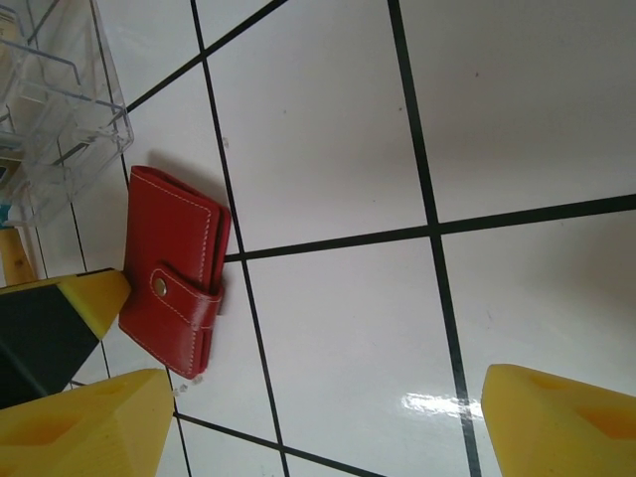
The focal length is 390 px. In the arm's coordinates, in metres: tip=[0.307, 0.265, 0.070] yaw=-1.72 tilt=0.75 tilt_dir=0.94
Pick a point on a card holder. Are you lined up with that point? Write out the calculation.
Card holder: at (174, 269)
Spot straight below the gripper: (430, 320)
Gap right in the image ≈ -0.133 m
Gap up in the image ≈ 0.005 m
Image right, in the arm's axes = (cos(yaw), sin(yaw)) = (cos(-1.72), sin(-1.72)) = (-0.149, -0.989)
Image up, in the arm's axes = (-sin(yaw), cos(yaw)) = (0.989, -0.149)
Move = gap right · image right + gap up · image up = -0.133 · (-0.149, -0.989) + 0.005 · (0.989, -0.149) = (0.025, 0.131) m
New position = tip + move = (0.307, 0.265) + (0.025, 0.131) = (0.332, 0.396) m
Length of the move = √(0.025² + 0.131²) = 0.133 m
Lined up (within 0.02 m)? 0.133 ≥ 0.02, so no
